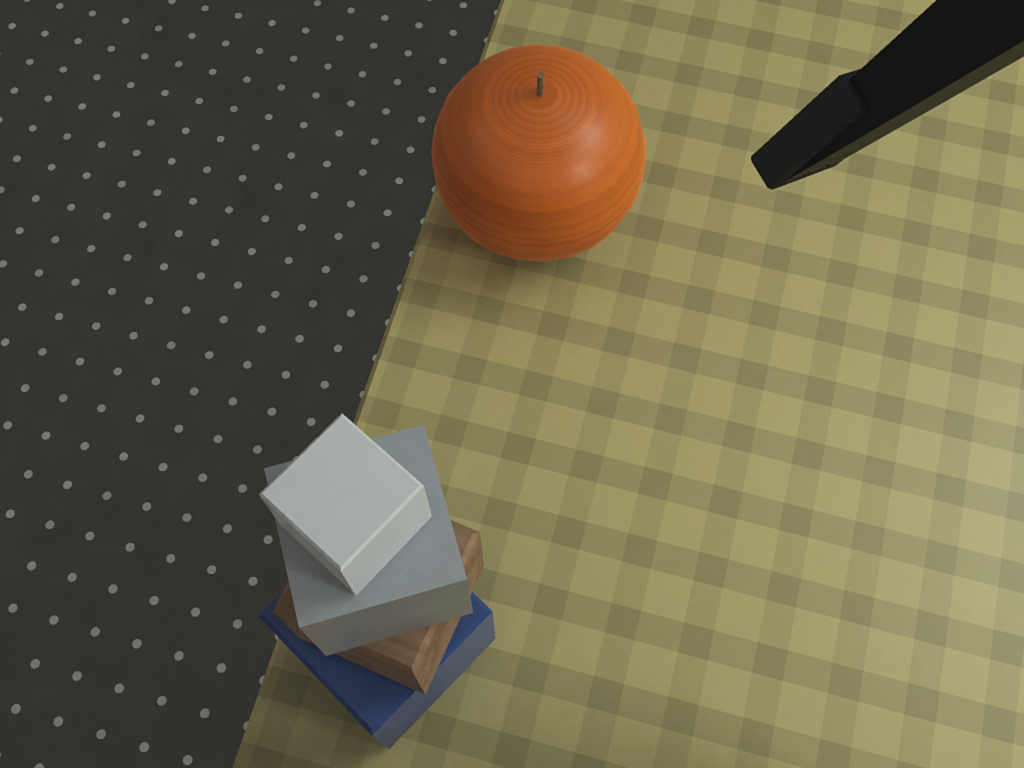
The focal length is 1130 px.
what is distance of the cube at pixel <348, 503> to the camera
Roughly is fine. That's 235 mm.
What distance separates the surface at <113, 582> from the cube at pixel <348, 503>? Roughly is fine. I'd say 1060 mm.
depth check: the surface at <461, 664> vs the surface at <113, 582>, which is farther Probably the surface at <113, 582>.
